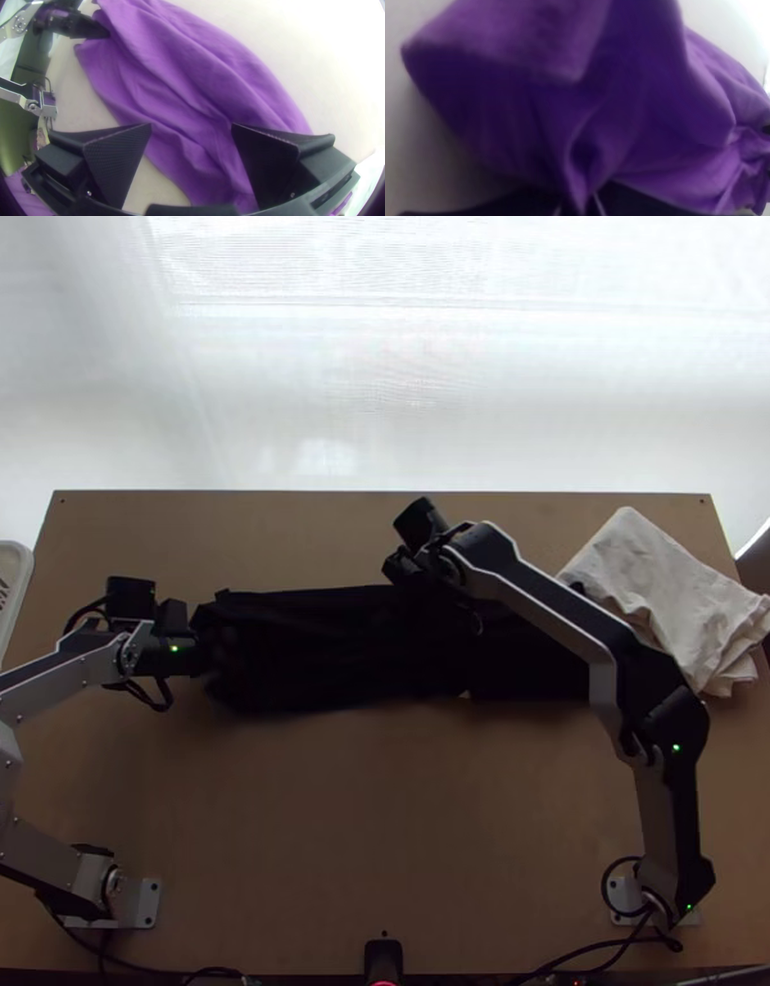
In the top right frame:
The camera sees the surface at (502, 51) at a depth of 3 inches.
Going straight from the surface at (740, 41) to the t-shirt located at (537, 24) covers 17 inches.
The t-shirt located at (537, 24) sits 3 inches from the camera.
